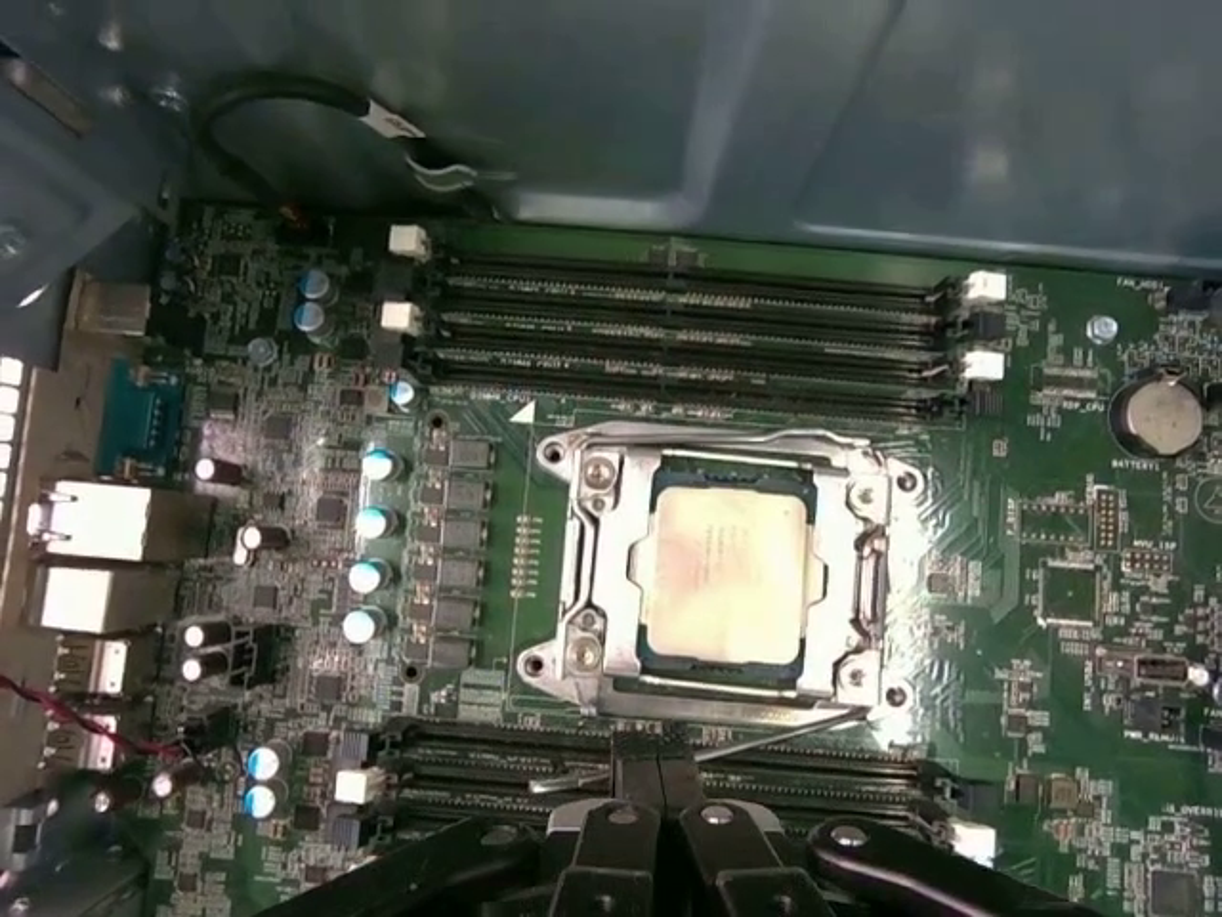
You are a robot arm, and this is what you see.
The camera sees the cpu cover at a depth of 20 cm.
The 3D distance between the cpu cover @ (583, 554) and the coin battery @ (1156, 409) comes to 16 cm.
